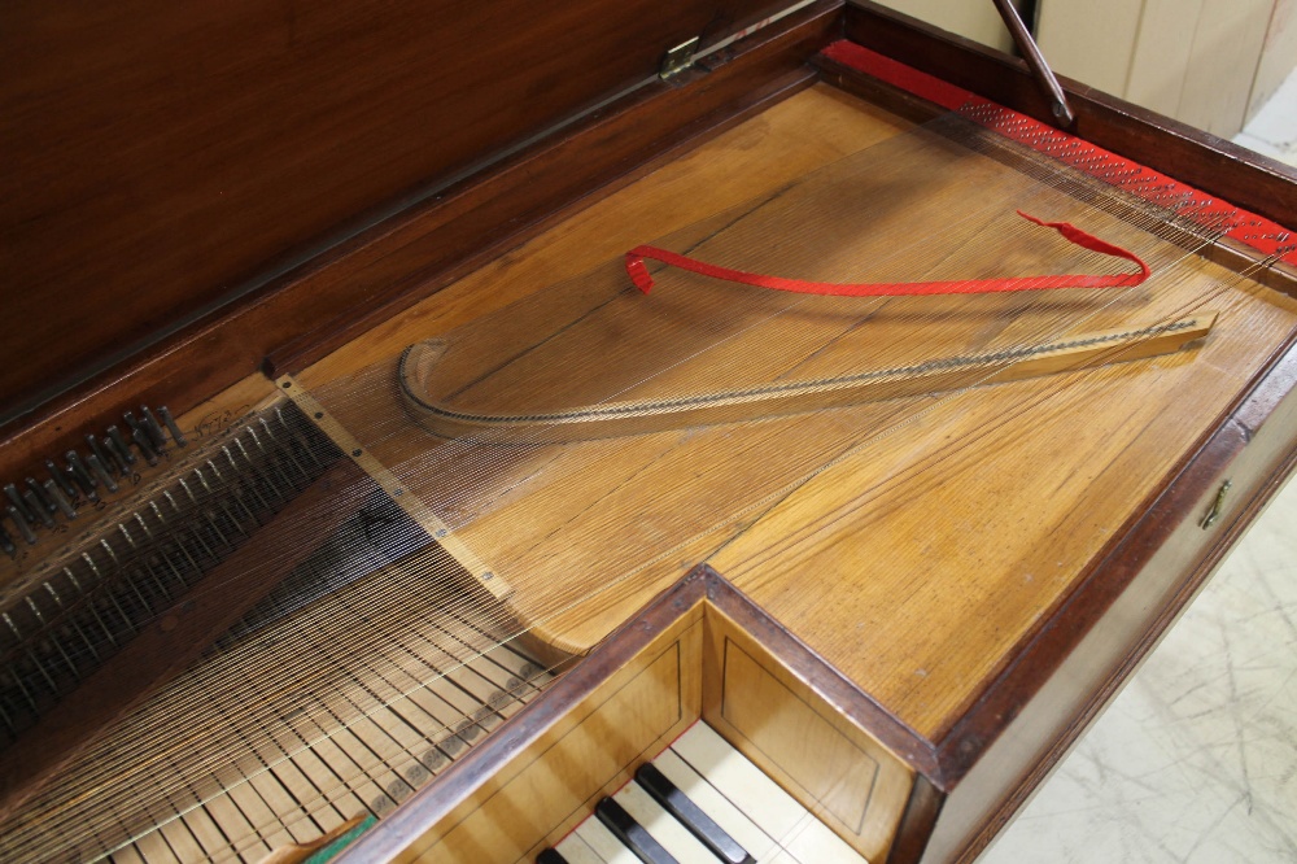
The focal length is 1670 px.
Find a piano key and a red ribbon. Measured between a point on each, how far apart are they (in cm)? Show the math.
Piano key: pixel (741, 781), depth ≈ 98.9 cm
Red ribbon: pixel (899, 288), depth ≈ 112.8 cm
Offset in the image plane ≈ 32.6 cm
Depth offset = 112.8 - 98.9 = 13.9 cm
Straight-line distance = √(offset in the image plane² + depth offset²) = √(32.6² + 13.9²) = 35.4 cm
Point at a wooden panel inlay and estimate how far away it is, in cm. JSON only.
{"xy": [797, 738], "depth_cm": 94.2}
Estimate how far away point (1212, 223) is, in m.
1.168
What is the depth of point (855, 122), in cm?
131.7
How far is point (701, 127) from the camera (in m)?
1.293
